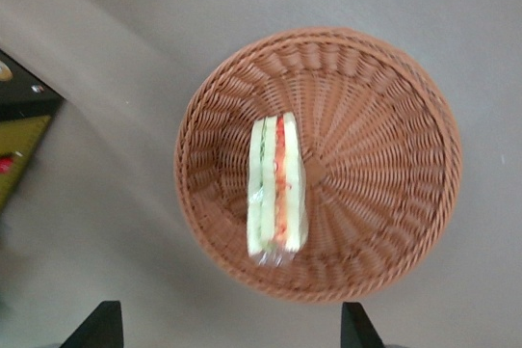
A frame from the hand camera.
Cropping away the half of the image without the part of the reddish-brown basket located at x=380, y=147, which half would be kept, left or right? Right
If this photo were flipped vertically, which side would the reddish-brown basket located at x=380, y=147 be on, left or right? Right
